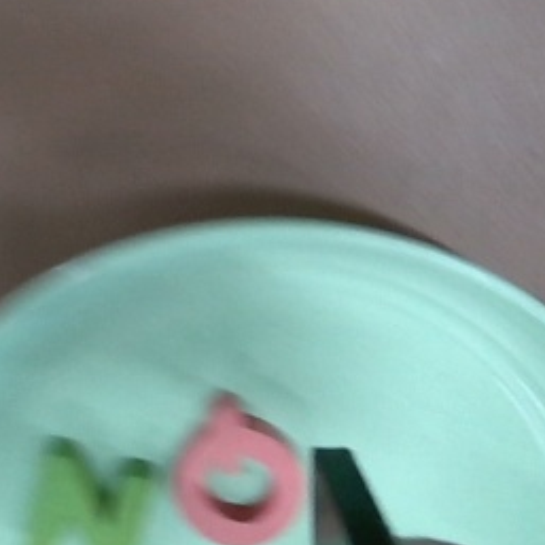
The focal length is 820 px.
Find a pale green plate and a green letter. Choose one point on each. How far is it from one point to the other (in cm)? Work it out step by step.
Pale green plate: pixel (499, 437), depth ≈ 20.0 cm
Green letter: pixel (71, 499), depth ≈ 20.8 cm
Offset in the image plane ≈ 10.7 cm
Depth offset = 20.8 − 20.0 = 0.8 cm
Straight-line distance = √(offset in the image plane² + depth offset²) = √(10.7² + 0.8²) = 10.7 cm
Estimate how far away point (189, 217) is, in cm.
20.1
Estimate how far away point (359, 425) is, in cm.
20.4
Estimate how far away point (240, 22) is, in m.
0.191
